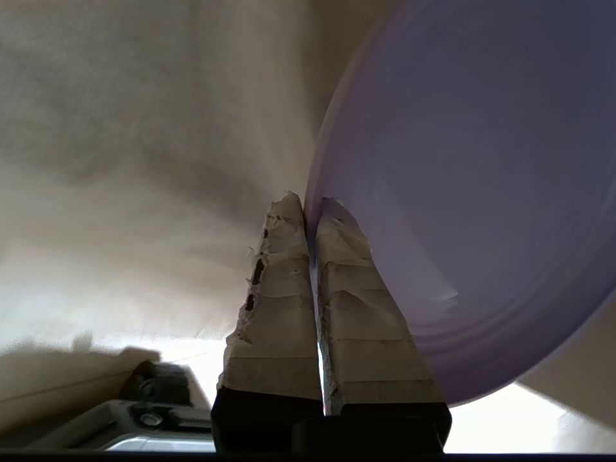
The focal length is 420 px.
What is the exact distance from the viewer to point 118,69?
0.149m

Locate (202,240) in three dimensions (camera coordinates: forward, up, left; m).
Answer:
(0.199, -0.005, 0.052)

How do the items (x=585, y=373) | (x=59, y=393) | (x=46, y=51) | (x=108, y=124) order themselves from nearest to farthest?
(x=46, y=51) → (x=108, y=124) → (x=585, y=373) → (x=59, y=393)

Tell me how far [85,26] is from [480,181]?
0.550ft

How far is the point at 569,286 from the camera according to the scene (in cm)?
21.4

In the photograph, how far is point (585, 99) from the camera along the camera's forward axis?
0.621 feet

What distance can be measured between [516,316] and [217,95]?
176 mm

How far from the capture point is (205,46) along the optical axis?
0.165 m

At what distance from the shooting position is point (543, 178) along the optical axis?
0.660ft

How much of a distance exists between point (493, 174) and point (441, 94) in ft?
0.164

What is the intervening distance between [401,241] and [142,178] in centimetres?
11.4

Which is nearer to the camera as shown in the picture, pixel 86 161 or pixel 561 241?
pixel 86 161

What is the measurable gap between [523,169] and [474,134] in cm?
3.7

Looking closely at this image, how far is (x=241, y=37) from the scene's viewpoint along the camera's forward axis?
0.169m

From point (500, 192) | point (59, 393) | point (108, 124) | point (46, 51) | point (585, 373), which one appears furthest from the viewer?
point (59, 393)

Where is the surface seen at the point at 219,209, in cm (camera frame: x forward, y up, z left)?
(19.4, 1.0, 4.2)

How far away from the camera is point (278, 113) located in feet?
0.599

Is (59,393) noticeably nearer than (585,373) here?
No

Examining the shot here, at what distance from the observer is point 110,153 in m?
0.158

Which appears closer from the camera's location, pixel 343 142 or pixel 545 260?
pixel 343 142

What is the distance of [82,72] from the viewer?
142 millimetres

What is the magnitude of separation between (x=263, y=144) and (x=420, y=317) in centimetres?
10.9

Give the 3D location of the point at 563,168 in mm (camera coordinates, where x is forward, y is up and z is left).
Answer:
(202, 29, -118)
